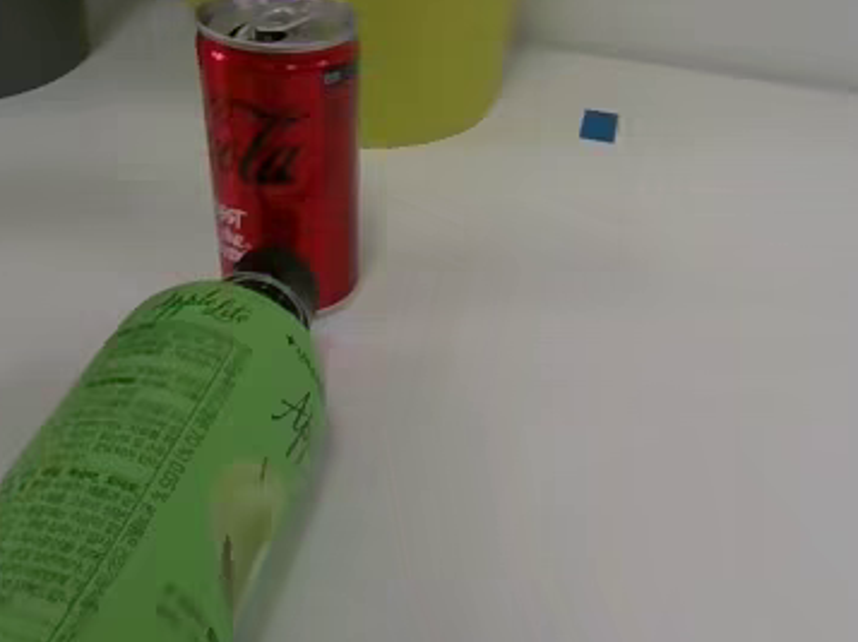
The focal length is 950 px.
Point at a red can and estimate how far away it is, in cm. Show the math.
Location: (279, 92)
Edge pixels: (210, 147), (356, 147)
Span in the image = 356 - 210 = 146 px
Actual span ≈ 4.9 cm
Depth = focal length · actual span / span in the image = 950 · 4.9 / 146 = 31.9 cm
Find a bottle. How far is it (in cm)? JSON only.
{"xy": [147, 513], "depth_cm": 20.1}
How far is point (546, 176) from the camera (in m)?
0.463
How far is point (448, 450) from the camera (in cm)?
31.2
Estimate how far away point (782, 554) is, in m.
0.292
